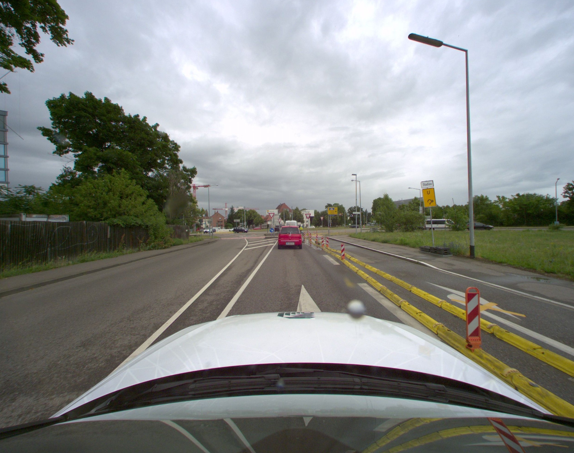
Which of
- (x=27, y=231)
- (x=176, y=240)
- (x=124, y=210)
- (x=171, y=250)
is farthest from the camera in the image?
(x=176, y=240)

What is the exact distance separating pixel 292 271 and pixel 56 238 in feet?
35.9

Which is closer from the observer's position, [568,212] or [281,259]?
[281,259]

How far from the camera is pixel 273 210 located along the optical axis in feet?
113

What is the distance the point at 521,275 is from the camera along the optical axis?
7121 mm

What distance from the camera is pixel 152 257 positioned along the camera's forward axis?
1366 cm

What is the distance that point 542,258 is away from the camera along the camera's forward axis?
7.30 metres

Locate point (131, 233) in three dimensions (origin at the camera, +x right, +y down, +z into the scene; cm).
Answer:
(-1097, 50, 1606)

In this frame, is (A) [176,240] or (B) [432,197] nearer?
(B) [432,197]

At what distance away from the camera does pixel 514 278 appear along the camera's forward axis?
5.87 m

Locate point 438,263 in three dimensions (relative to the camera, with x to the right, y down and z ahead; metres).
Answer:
(5.64, 1.36, 8.13)

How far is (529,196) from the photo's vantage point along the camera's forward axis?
52332 millimetres

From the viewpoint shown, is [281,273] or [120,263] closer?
[281,273]

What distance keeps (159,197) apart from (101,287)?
2242 cm

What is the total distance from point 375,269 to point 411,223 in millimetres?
29002

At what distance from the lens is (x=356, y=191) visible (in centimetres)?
2935

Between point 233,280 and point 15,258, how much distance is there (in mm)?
8998

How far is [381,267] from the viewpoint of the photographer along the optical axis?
7.75m

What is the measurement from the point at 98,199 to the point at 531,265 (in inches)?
1077

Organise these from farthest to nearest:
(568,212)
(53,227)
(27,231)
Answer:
(568,212) > (53,227) > (27,231)

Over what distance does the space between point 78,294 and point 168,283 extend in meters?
2.00

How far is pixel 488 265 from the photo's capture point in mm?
7510

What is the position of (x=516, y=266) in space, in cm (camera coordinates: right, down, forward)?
(745, 130, 702)
